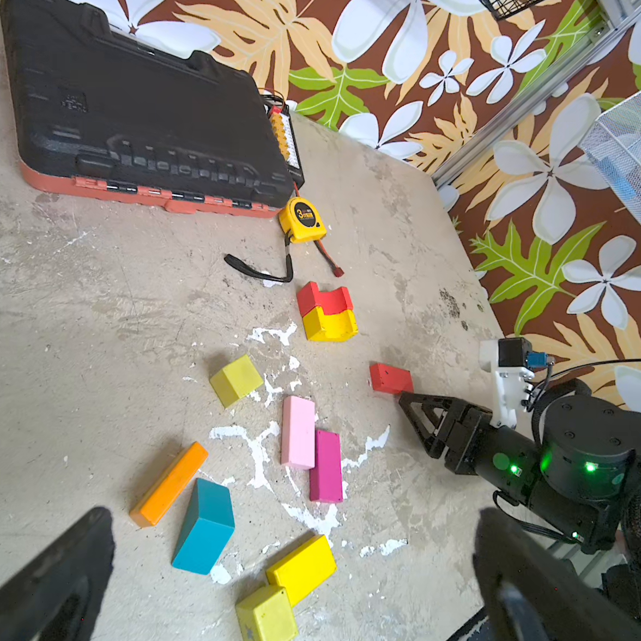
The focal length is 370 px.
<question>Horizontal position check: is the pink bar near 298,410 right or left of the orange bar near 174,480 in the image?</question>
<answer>Right</answer>
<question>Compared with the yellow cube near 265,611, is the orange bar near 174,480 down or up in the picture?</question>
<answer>Up</answer>
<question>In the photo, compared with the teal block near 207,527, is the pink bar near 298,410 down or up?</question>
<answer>Up</answer>
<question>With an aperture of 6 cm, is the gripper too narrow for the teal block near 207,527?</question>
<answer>No</answer>
